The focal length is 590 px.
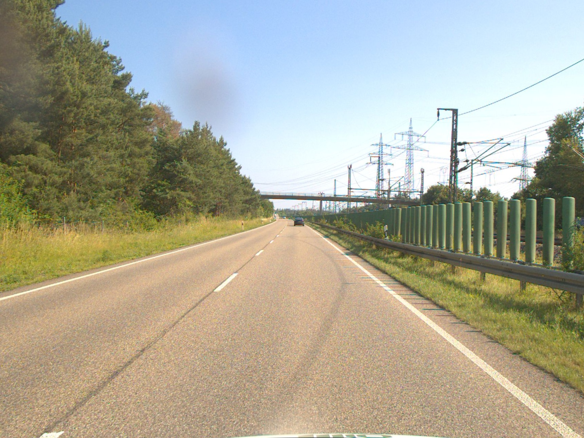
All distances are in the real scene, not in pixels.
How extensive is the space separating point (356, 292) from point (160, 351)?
6.17m

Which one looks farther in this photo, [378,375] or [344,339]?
[344,339]

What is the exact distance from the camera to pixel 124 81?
148 ft

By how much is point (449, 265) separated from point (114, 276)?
9220mm

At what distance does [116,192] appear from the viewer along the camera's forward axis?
39524 millimetres

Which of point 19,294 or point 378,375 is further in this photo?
point 19,294

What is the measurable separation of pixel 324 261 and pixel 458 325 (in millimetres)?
12594

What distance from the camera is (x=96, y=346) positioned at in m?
7.14

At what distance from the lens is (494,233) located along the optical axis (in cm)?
1342

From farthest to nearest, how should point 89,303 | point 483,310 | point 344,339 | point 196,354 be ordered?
1. point 89,303
2. point 483,310
3. point 344,339
4. point 196,354

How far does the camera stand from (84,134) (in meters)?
31.6

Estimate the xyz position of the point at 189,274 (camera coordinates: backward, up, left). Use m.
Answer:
(-16.10, -1.43, 2.78)

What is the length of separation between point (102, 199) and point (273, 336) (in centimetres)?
3364

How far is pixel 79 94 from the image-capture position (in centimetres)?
2852

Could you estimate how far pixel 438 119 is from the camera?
158 ft

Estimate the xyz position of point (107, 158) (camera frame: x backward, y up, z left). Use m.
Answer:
(-36.47, 3.50, 11.30)

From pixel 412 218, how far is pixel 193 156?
46009mm

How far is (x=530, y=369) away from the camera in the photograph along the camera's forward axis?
6.06 metres

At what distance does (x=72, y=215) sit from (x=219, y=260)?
38.1 feet

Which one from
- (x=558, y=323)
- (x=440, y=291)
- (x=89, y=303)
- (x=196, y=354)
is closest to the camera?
(x=196, y=354)

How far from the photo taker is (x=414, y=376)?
5.84 meters

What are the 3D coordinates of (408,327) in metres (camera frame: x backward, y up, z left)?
(-8.35, -1.47, -1.66)

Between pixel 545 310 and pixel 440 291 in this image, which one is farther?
pixel 440 291
